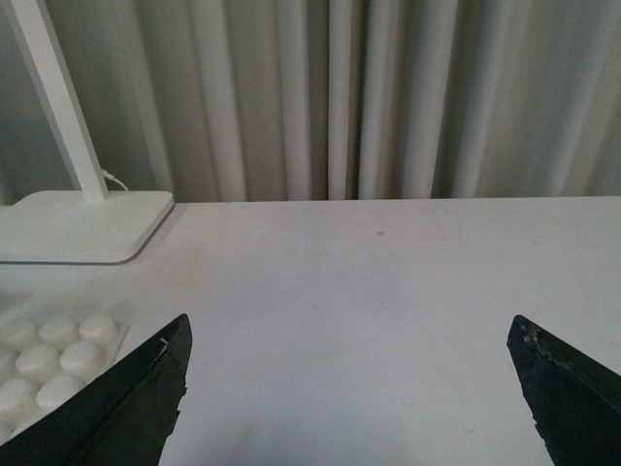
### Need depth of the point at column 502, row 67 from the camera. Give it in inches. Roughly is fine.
19in

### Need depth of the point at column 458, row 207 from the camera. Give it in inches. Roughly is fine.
21in

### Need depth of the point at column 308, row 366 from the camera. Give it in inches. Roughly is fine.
12in

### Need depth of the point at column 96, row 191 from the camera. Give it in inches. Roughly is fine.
20in

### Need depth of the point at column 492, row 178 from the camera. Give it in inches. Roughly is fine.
23in

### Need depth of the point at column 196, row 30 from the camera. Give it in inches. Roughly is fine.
19in

